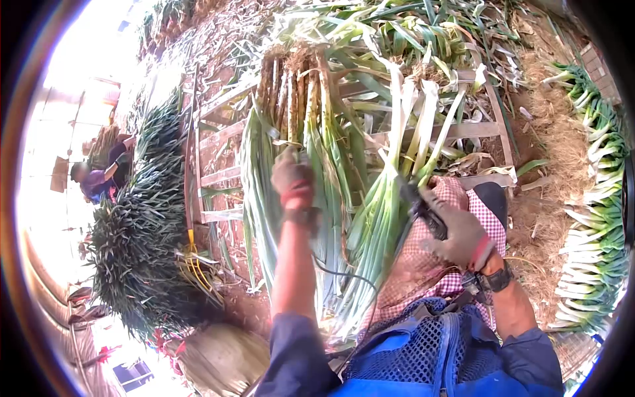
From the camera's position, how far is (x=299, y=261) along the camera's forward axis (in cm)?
33.0

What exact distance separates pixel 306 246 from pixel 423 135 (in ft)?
1.275

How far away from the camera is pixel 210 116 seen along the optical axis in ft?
2.690

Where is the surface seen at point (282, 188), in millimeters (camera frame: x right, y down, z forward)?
(-97, -26, 400)

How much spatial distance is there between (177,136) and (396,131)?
1.469m

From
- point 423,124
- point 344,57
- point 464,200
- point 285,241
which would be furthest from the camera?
point 344,57

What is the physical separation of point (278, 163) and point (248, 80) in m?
0.890

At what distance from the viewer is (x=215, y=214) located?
706 mm

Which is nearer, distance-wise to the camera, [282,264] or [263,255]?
[282,264]

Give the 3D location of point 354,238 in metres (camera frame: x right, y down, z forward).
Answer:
(0.060, 0.098, 0.524)

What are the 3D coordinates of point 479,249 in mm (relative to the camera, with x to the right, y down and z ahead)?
(233, 76, 250)

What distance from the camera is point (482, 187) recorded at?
0.369 m

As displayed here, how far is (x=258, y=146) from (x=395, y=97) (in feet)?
1.293

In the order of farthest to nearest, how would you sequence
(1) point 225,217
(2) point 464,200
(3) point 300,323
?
(1) point 225,217 > (2) point 464,200 > (3) point 300,323

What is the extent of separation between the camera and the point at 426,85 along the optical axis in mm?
446

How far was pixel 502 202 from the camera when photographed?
33.2cm

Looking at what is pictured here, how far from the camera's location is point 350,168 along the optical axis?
54.0cm

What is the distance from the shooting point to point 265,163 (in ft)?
1.739

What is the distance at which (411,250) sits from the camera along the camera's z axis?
41.2cm

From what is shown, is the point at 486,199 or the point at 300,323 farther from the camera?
the point at 486,199

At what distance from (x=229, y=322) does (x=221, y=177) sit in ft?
3.284

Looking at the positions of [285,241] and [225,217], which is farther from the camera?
[225,217]

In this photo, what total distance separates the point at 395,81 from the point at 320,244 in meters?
0.489
